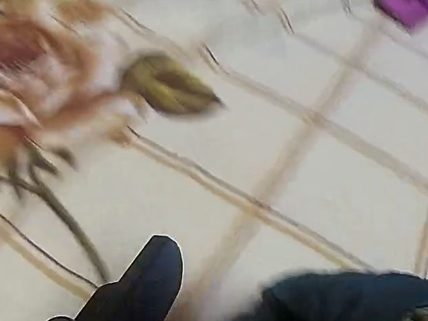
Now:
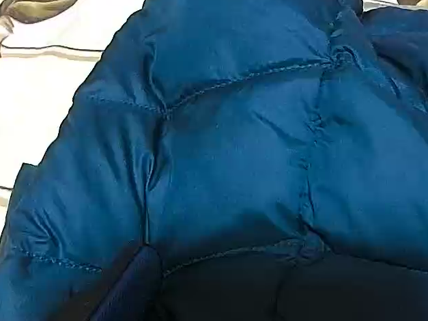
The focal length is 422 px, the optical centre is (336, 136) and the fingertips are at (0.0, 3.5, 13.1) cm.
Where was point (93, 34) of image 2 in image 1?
[232, 167]
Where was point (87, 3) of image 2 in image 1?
[225, 119]
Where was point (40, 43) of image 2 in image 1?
[174, 149]
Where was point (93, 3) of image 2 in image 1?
[231, 121]
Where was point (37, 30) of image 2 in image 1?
[171, 129]
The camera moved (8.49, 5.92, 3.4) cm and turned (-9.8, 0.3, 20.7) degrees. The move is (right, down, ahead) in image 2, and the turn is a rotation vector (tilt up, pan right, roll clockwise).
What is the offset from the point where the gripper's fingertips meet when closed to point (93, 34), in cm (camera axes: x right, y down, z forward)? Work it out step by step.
Match in image 1: (232, 167)
Lens distortion: too large to triangulate
Depth ≈ 21.7 cm
Right of the camera ≈ -14.5 cm
Down from the camera ≈ -6.1 cm
Offset = (right, down, depth) - fingertips = (-14.5, -6.1, 21.7) - (0.0, 3.5, 13.1) = (-14.5, -9.6, 8.6) cm
Between the fingers? no
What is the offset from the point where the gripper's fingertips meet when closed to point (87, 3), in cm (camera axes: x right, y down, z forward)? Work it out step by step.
Match in image 1: (225, 119)
Lens distortion: too large to triangulate
Depth ≈ 23.6 cm
Right of the camera ≈ -16.6 cm
Down from the camera ≈ -8.8 cm
Offset = (right, down, depth) - fingertips = (-16.6, -8.8, 23.6) - (0.0, 3.5, 13.1) = (-16.6, -12.3, 10.5) cm
Between the fingers? no
